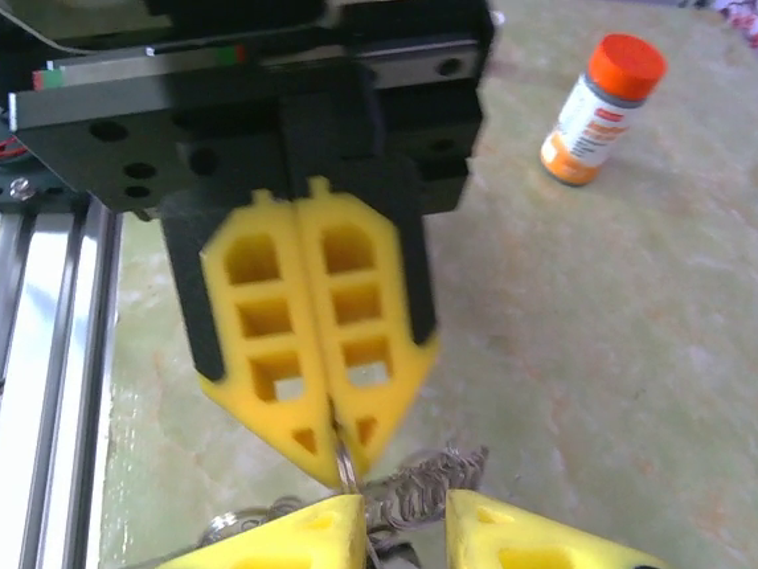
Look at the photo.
Could a parallel gripper set to 20 millimetres close around the vial?
a: Yes b: No
Answer: b: No
